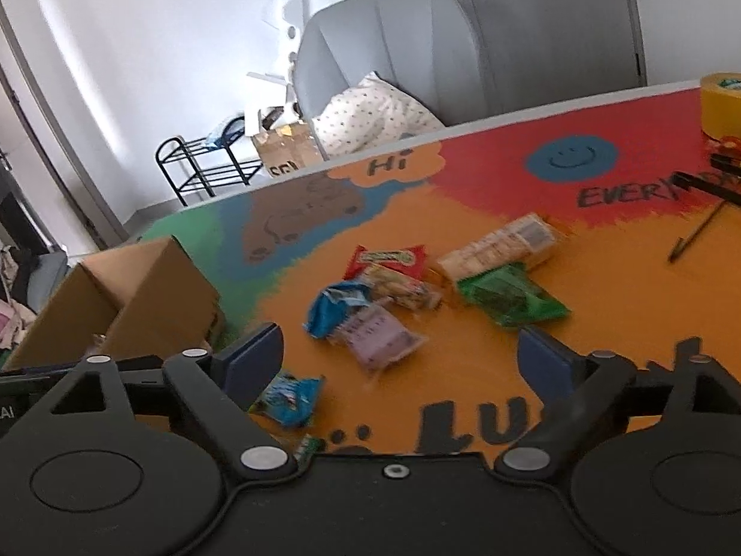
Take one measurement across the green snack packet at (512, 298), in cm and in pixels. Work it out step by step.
Physical size: about 3.5 cm
Opposite edges: (492, 319), (531, 279)
Size in the image = sqrt((531 - 492)^2 + (319 - 279)^2) = 56 px
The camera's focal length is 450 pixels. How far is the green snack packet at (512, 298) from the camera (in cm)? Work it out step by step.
Distance from the camera = focal length * physical size / size in the image = 450 * 3.5 / 56 = 28.1 cm
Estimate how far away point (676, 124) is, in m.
0.409
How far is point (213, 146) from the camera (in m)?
2.003
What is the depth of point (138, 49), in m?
2.094
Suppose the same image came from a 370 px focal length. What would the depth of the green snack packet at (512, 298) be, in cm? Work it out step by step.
Distance from the camera = focal length * physical size / size in the image = 370 * 3.5 / 56 = 23.1 cm
